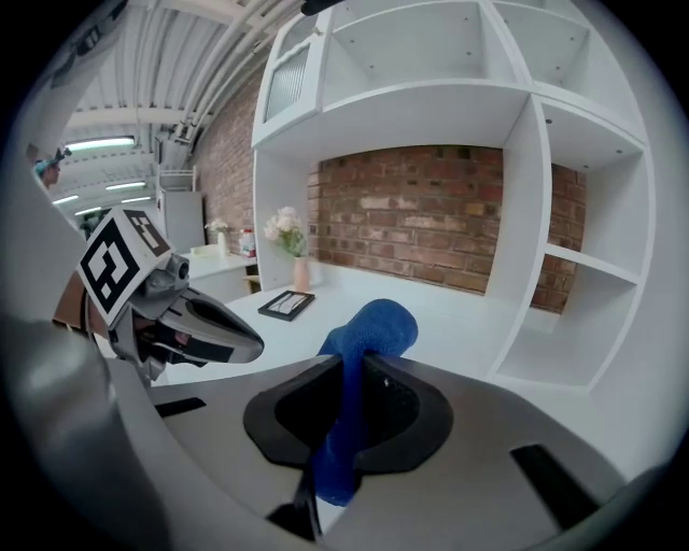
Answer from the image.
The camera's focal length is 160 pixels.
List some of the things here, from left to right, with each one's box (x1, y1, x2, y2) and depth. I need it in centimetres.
1. white flower bouquet: [205, 218, 230, 234], 119.1 cm
2. white flower bouquet: [264, 207, 306, 257], 44.5 cm
3. pink vase: [293, 257, 309, 293], 55.3 cm

